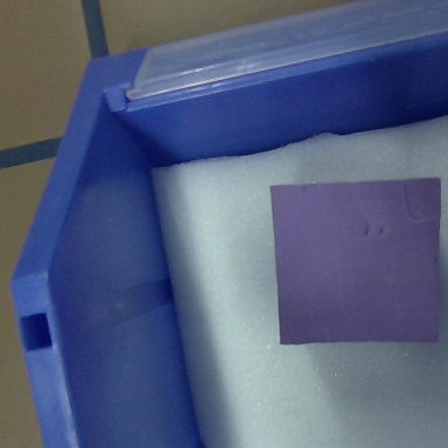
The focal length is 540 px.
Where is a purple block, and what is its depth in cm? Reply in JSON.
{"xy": [355, 241], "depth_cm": 19.2}
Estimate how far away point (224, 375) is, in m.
0.26
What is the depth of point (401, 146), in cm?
24.7
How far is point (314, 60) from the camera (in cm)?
21.3
